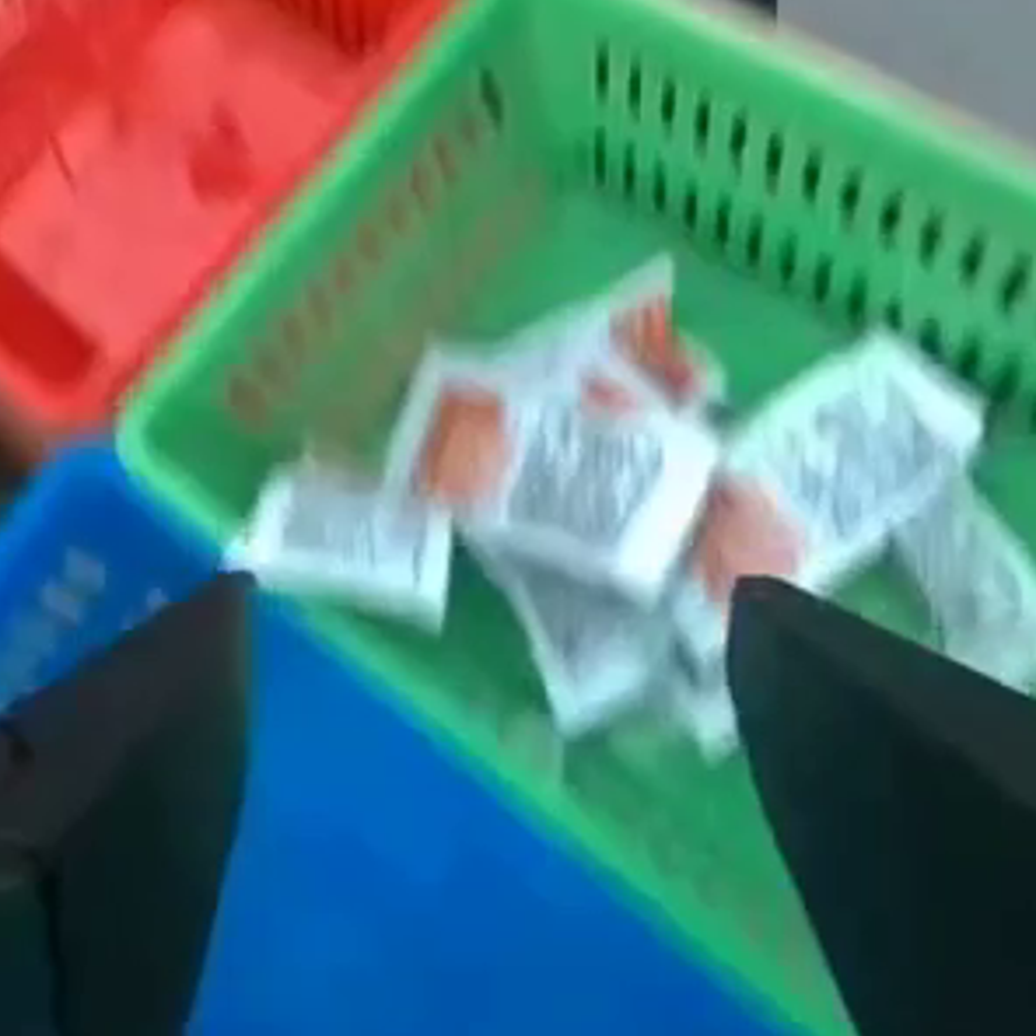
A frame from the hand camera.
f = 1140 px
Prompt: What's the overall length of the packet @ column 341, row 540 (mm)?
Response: 33 millimeters, roughly.

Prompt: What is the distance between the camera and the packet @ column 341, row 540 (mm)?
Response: Somewhere near 176 millimeters.

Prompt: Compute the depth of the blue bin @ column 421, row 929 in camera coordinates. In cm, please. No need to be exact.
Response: The camera is 20 centimeters from the blue bin @ column 421, row 929.

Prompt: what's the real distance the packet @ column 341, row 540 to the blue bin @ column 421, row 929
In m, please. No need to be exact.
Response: Best guess: 0.08 meters.

